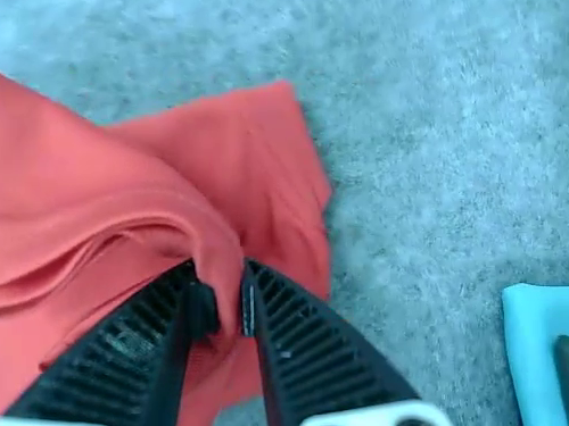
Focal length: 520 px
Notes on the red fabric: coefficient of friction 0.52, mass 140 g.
Operator: Kindly provide the distance between the point at x=66, y=181 and the surface at x=517, y=207. No need to be exact. Say it as you would aloud.
Robot: two hundred three millimetres
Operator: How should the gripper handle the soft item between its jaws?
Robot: Keep a steady, gentle grip and move slowly so the fabric doesn't slip or snag.
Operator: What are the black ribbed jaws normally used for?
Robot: Gripping and holding objects
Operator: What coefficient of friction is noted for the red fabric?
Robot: 0.52
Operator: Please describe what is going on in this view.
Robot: A gripper with black ribbed jaws is pinching a fold of red cloth above a mottled blue-grey surface. The cloth spreads out to the left, and part of a bright turquoise item shows at the right edge.
Operator: Any idea how far the surface at x=476, y=231 is from the surface at x=10, y=131? No need to be exact. Say it as you would aloud.
Robot: two hundred millimetres
